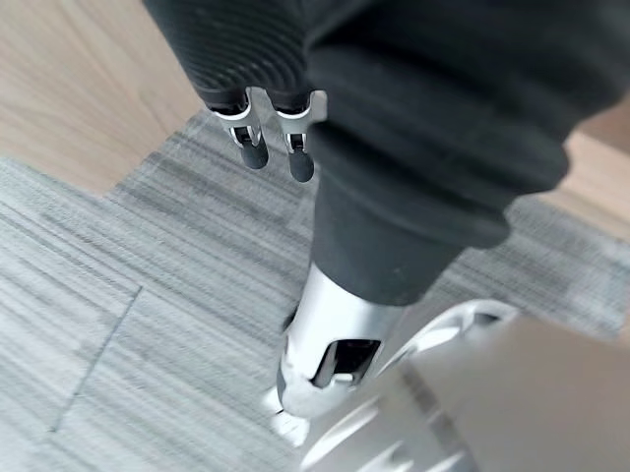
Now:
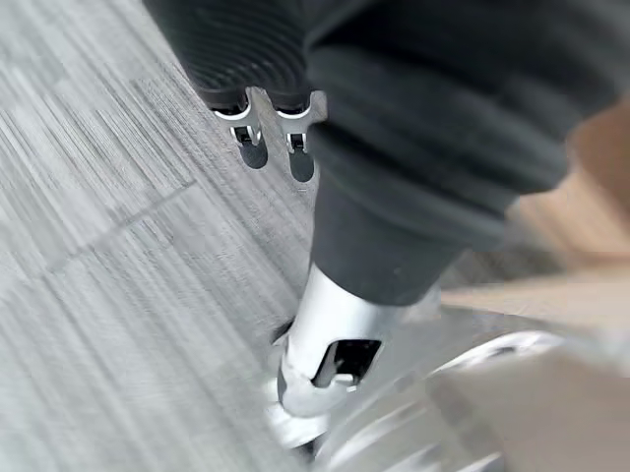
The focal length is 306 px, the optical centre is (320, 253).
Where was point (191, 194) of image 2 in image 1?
[144, 301]
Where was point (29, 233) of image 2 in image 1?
[16, 404]
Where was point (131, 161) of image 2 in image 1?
[75, 295]
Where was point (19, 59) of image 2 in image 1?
out of view
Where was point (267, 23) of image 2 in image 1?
on the gripper
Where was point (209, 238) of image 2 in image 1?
[179, 337]
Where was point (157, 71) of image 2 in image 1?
[59, 194]
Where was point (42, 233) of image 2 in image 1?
[28, 399]
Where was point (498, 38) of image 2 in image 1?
on the gripper
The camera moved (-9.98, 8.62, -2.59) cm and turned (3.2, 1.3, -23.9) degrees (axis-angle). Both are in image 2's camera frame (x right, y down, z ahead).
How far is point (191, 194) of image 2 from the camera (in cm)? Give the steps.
Same point in image 1: (144, 301)
Lens distortion: small
Corrected for the turn = (144, 301) rotated by (-3.2, -1.3, 23.9) degrees = (126, 240)
Disparity in x = 126 - 191 = -65 px
Pixels from centre = 126 - 320 = -194 px
Depth = (focal length * move right - pixels from centre * move ahead) / disparity = (306 * (-9.98) - (-194) * (-2.59)) / (-65) = (-3053.88 - 502.46) / (-65) = -3556.34 / (-65) = 54.7 cm
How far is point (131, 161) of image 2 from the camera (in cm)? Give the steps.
Same point in image 1: (75, 295)
Lens distortion: small
Corrected for the turn = (75, 295) rotated by (-3.2, -1.3, 23.9) degrees = (64, 206)
Disparity in x = 64 - 131 = -67 px
Pixels from centre = 64 - 320 = -256 px
Depth = (focal length * move right - pixels from centre * move ahead) / disparity = (306 * (-9.98) - (-256) * (-2.59)) / (-67) = (-3053.88 - 663.04) / (-67) = -3716.92 / (-67) = 55.5 cm
